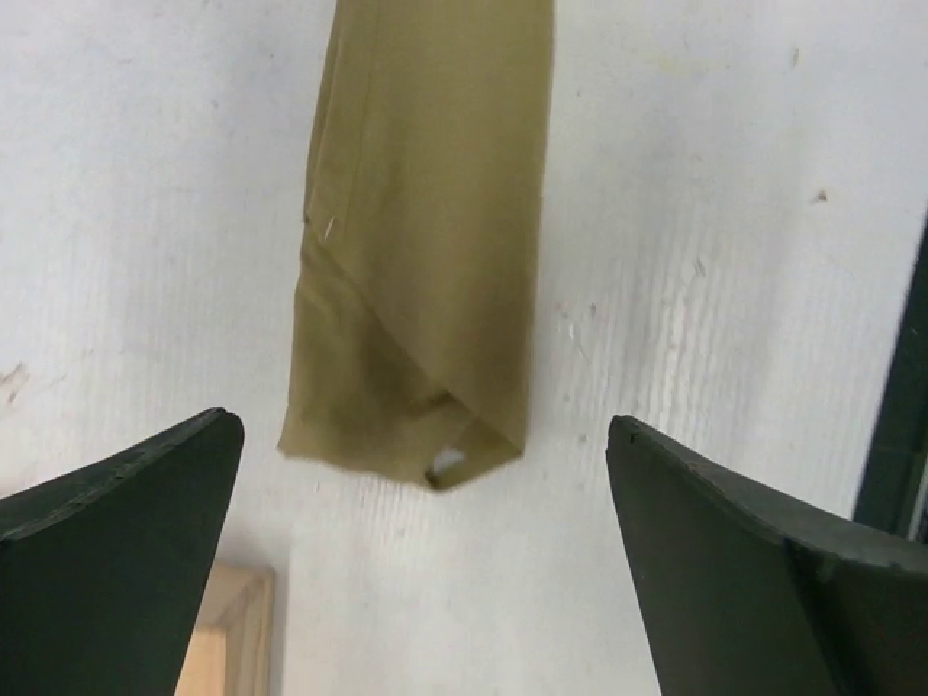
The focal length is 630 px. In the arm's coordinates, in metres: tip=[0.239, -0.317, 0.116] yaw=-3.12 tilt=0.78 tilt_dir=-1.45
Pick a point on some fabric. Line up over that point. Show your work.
Fabric: pixel (408, 392)
Spot straight below the gripper: (456, 373)
Gap right in the picture ≈ -0.018 m
Gap up in the picture ≈ -0.008 m
Picture right, in the arm's axes = (cos(yaw), sin(yaw)) = (cos(-3.12), sin(-3.12)) = (-1.000, -0.022)
Picture up, in the arm's axes = (-sin(yaw), cos(yaw)) = (0.022, -1.000)
Move = gap right × picture right + gap up × picture up = -0.018 × (-1.000, -0.022) + (-0.008) × (0.022, -1.000) = (0.018, 0.008) m
Target = tip + move = (0.239, -0.317) + (0.018, 0.008) = (0.257, -0.309) m
Length of the move = √(0.018² + 0.008²) = 0.01970 m
Already lined up (within 0.02 m)? 0.01970 < 0.02, so yes
